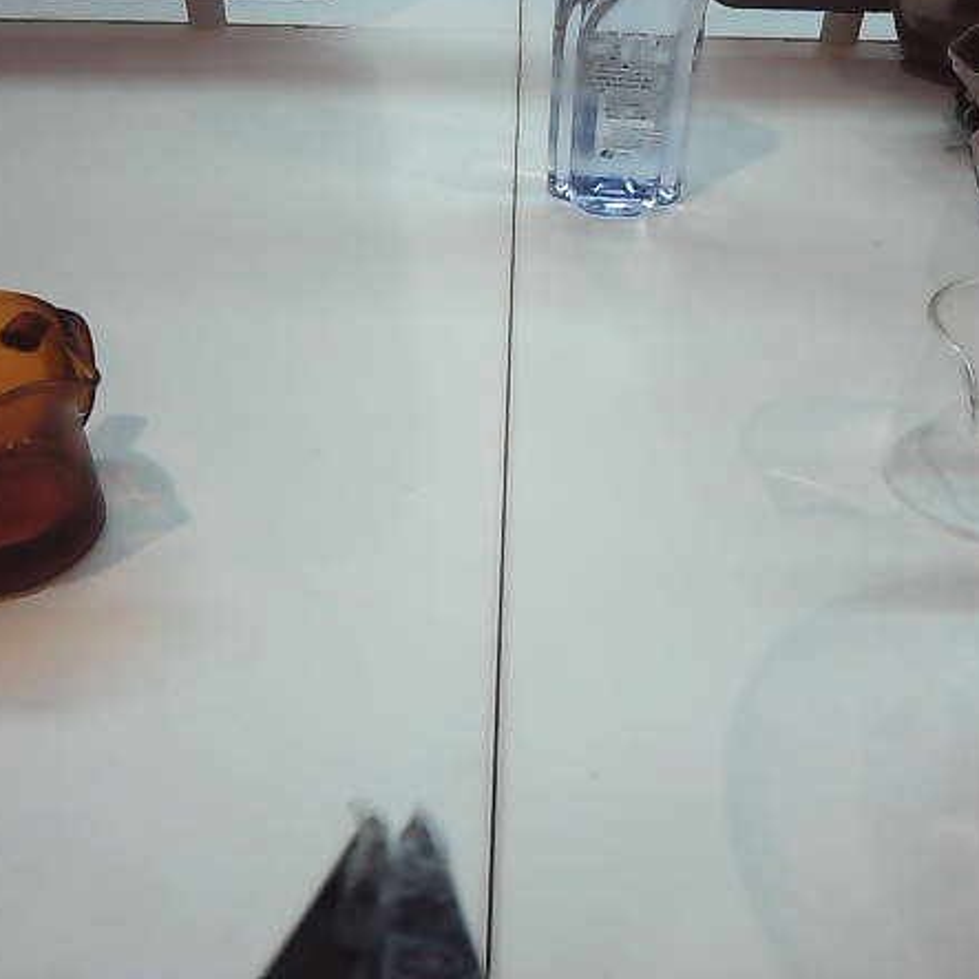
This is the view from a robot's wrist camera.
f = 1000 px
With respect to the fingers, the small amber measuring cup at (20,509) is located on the left.
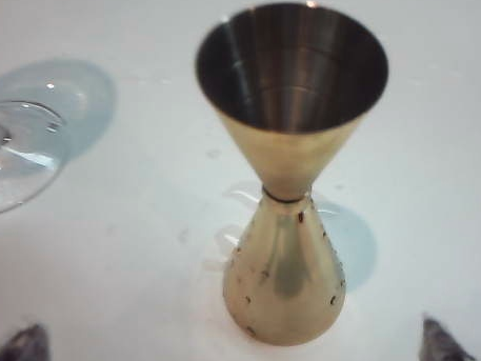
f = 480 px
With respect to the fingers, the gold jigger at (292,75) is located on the right.
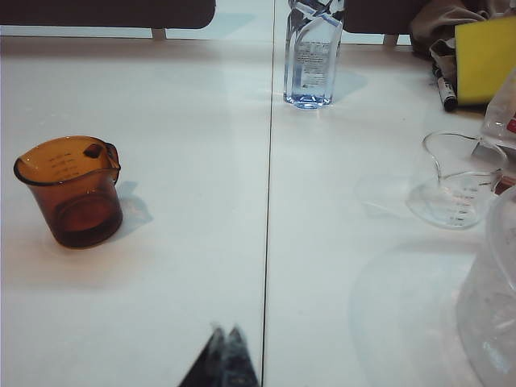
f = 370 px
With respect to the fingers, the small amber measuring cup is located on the left.
